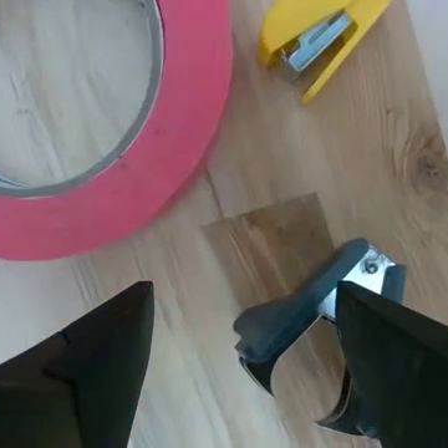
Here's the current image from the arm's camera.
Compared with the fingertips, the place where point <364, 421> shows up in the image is lower.
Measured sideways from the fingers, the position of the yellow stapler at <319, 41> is 2 centimeters right.
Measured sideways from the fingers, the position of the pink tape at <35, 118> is 7 centimeters left.
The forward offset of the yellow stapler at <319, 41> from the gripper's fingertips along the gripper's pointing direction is 3 centimeters.
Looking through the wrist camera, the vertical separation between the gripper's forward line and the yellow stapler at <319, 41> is 7 centimeters up.
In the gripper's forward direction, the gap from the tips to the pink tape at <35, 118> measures 4 centimeters.
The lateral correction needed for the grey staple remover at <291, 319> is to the right.
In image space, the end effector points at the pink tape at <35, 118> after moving up.
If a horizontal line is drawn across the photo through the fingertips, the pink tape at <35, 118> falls above it.
